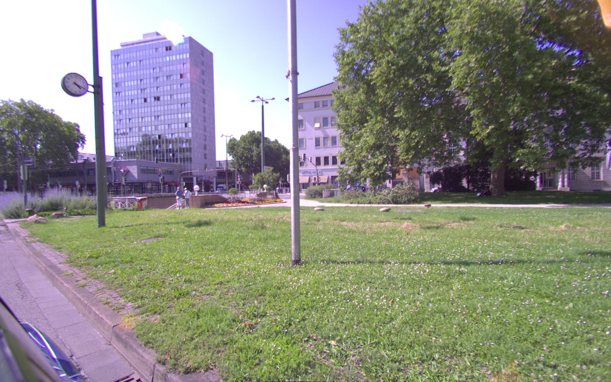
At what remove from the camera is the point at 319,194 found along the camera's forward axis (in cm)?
3580

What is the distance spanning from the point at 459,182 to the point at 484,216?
25.1 metres

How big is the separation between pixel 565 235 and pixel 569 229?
1550mm

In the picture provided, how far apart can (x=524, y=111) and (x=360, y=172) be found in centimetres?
1276

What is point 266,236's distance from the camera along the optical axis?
24.1 feet

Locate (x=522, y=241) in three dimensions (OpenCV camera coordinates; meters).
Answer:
(4.28, 0.97, 6.13)

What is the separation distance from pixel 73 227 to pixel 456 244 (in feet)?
41.4

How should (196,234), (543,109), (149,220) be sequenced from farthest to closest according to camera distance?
(543,109) → (149,220) → (196,234)

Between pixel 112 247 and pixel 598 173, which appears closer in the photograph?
pixel 112 247

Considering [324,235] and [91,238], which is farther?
[91,238]

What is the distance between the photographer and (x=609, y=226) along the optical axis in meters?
7.89

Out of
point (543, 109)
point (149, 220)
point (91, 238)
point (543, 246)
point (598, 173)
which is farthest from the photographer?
point (598, 173)

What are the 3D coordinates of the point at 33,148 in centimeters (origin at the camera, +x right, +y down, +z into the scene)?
(-6119, -914, 7283)

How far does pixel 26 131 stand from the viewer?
66.5 metres

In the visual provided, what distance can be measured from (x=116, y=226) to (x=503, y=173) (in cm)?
2839

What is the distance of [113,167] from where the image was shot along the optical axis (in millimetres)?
77899

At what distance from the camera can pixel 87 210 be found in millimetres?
18807

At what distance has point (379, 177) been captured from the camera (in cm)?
2666

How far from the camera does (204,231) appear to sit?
841 centimetres

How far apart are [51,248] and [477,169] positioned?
37.0 m

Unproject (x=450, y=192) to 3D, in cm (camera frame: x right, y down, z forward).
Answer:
(1581, 26, 3364)

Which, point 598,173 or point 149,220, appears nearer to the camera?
point 149,220

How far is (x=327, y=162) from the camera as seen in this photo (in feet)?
221
